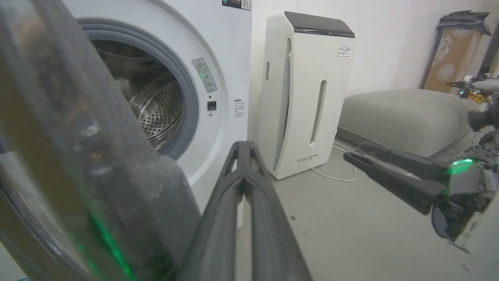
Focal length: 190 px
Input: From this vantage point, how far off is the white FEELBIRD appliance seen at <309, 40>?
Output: about 0.723 metres
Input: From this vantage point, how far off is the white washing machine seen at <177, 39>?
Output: about 0.383 metres
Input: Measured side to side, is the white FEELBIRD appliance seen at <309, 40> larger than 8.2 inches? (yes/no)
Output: yes
